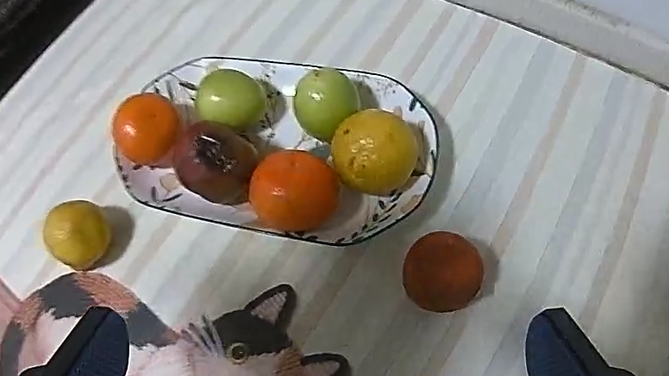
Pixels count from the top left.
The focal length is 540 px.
Q1. Grasp planning: width of the yellow fruit at x=373, y=146? Round it.
A1. approx. 6 centimeters

Q2. Estimate how far from the lens the plate is. Round it.
A2. approx. 40 centimeters

